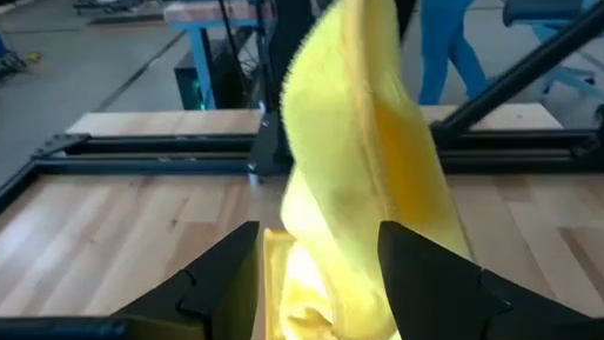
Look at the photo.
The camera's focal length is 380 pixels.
[INFO] the spot at pixel x=268, y=170 depth estimate: 18.4 inches
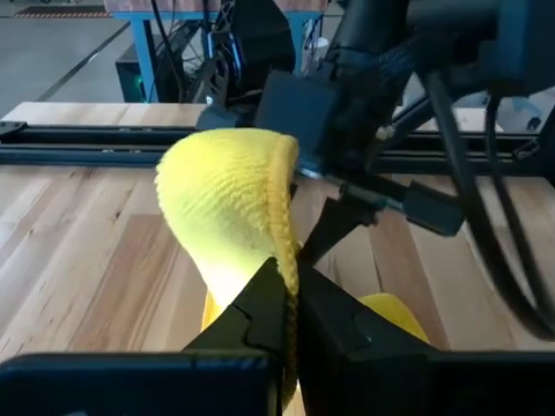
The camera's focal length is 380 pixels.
[INFO] the spot at pixel x=295, y=111 depth estimate: 8.5 inches
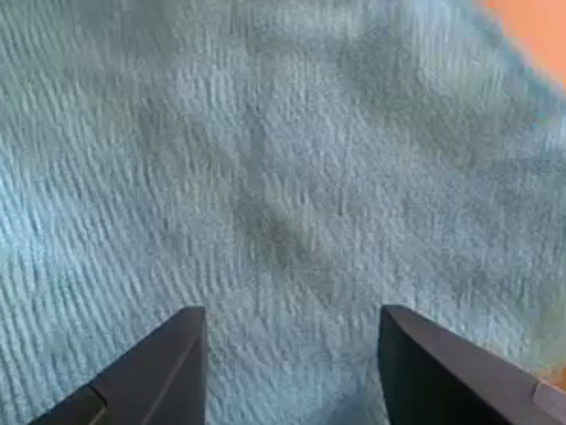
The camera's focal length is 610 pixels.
[INFO] the spot at pixel x=378, y=283 depth estimate: 5.0 inches
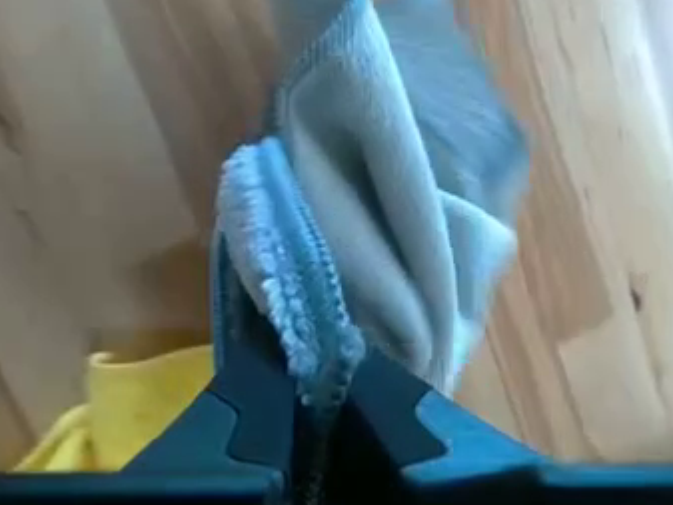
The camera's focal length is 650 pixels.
[INFO] the spot at pixel x=158, y=418 depth estimate: 9.1 inches
